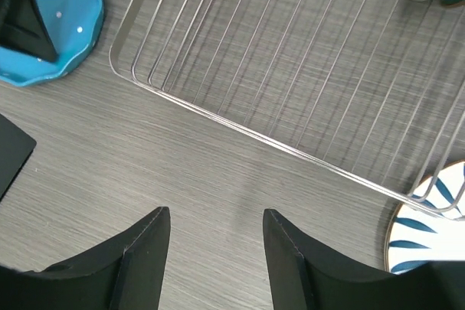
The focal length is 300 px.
Prompt: is the plate at pixel (420, 239) more right than the gripper fingers
Response: yes

Prompt: What's the spacing between the jaw tips and the rack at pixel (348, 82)? In metres, please. Number only.
Response: 0.25

Prompt: How far forward, along the gripper's axis, is the plate at pixel (420, 239) from the tips of the jaws? In metres, please. Number only.
Response: 0.06

